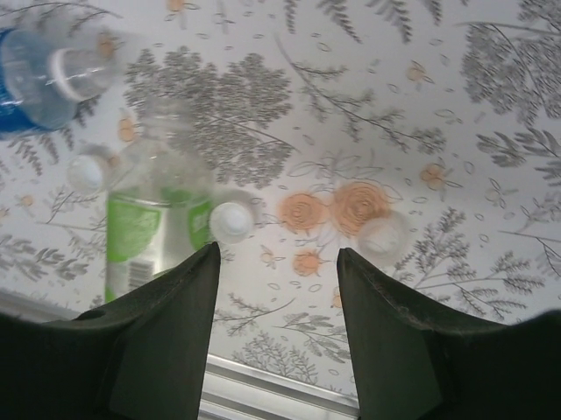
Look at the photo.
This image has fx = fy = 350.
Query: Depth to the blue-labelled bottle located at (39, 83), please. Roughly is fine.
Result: It's 0.22 m away.
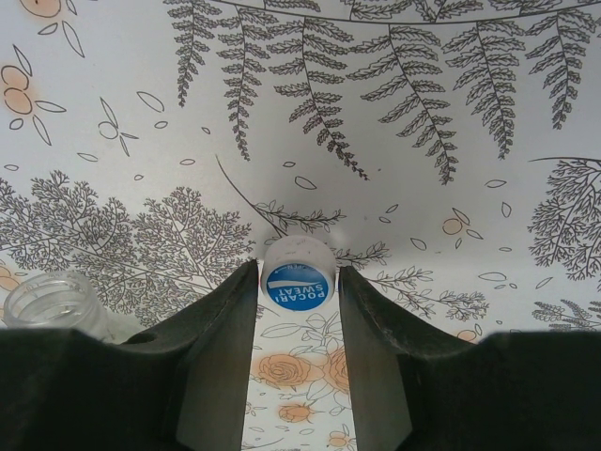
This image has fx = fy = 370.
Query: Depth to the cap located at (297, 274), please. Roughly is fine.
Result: It's 0.14 m away.
